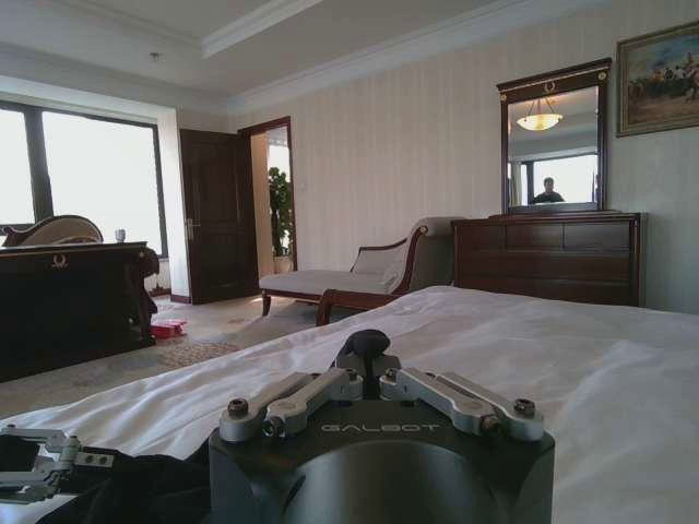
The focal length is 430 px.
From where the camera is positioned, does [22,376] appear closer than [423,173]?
Yes

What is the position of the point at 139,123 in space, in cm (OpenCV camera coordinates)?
(-253.7, -174.3, 523.2)

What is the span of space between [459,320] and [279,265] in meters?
5.005

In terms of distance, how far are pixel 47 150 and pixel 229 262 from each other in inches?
89.10

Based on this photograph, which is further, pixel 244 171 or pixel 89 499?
pixel 244 171

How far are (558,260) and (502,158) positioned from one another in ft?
3.145

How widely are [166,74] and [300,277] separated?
2471 mm

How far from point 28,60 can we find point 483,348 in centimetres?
441.2

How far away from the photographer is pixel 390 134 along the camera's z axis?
3.840 meters

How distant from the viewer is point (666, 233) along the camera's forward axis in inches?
104.74

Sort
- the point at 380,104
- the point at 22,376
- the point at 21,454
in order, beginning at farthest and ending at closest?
the point at 380,104 > the point at 22,376 > the point at 21,454

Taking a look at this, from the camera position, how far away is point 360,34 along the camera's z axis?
3539 mm

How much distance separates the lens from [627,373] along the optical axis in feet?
2.185

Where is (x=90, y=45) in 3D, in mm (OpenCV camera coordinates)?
(-2107, -1819, 3497)

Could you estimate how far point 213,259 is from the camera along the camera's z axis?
4950 millimetres

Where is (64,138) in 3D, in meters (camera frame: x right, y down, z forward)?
(-3.094, -1.405, 4.675)

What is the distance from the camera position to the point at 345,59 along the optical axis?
4017 mm

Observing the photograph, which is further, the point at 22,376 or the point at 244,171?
the point at 244,171

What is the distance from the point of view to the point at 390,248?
388.4 centimetres

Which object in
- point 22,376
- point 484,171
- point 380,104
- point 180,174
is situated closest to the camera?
point 22,376

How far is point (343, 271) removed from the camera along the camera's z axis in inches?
171.21

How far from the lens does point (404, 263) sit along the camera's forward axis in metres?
3.072

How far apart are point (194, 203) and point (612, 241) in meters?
3.998
